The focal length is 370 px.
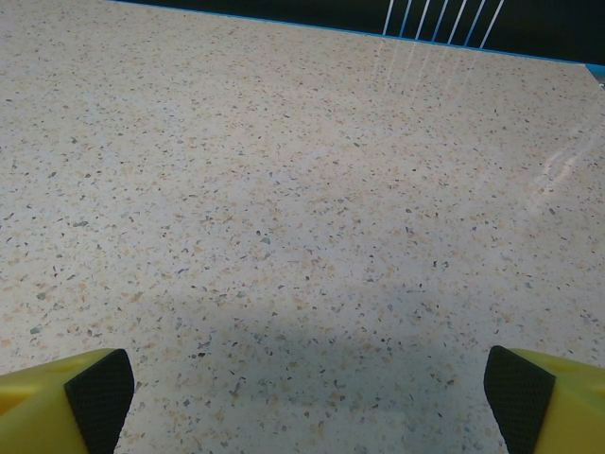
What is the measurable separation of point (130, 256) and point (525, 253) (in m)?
0.222

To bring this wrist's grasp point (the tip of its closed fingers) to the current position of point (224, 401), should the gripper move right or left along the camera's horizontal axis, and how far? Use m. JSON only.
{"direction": "left", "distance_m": 0.034}

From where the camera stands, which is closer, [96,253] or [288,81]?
[96,253]

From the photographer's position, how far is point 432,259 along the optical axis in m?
0.208

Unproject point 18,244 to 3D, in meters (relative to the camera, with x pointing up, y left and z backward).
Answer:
(-0.007, 0.147, -0.188)

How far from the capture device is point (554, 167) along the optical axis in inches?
10.75

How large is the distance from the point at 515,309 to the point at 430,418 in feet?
0.257

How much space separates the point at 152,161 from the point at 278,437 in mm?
178

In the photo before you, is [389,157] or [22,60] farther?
[22,60]

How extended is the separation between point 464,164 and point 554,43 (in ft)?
0.893

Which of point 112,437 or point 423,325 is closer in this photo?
point 112,437

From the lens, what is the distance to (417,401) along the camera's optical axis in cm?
15.9

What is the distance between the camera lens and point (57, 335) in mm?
162

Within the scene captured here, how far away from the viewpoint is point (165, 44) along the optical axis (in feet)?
1.088

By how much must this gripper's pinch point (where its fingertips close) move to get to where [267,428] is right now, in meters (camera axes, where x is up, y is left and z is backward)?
(-0.045, 0.016, -0.054)

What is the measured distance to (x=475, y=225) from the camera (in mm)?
228

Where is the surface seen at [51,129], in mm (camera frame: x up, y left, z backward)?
(68, 169, -246)

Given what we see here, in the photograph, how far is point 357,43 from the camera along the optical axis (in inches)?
14.49

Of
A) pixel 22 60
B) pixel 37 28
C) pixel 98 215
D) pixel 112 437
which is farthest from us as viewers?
pixel 37 28

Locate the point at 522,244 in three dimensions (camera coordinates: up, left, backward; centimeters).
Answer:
(-0.8, -13.2, -22.2)

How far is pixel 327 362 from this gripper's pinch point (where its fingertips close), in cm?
7.8

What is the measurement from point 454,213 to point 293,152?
113mm

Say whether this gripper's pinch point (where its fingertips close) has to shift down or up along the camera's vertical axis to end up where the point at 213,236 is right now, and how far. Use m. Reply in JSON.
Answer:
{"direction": "up", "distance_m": 0.031}

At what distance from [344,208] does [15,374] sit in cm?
17.8

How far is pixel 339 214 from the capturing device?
0.732 feet

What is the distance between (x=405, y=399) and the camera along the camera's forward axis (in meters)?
0.159

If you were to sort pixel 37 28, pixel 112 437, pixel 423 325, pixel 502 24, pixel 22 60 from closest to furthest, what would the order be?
pixel 112 437 → pixel 423 325 → pixel 22 60 → pixel 37 28 → pixel 502 24
